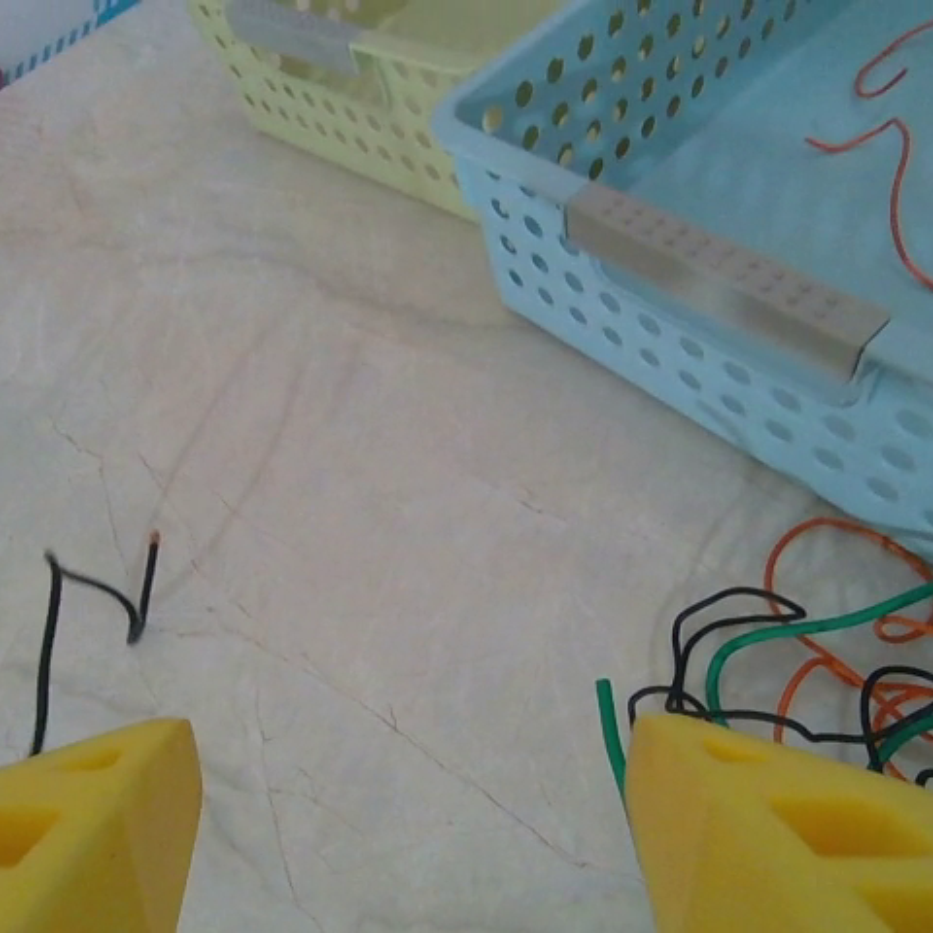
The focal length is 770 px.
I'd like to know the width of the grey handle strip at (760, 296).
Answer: About 1.6 cm
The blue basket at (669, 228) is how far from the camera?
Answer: About 17.9 cm
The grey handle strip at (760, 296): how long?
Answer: About 7.7 cm
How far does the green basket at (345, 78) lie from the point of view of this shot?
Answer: About 29.7 cm
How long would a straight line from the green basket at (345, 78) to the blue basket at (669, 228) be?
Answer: About 17.5 cm
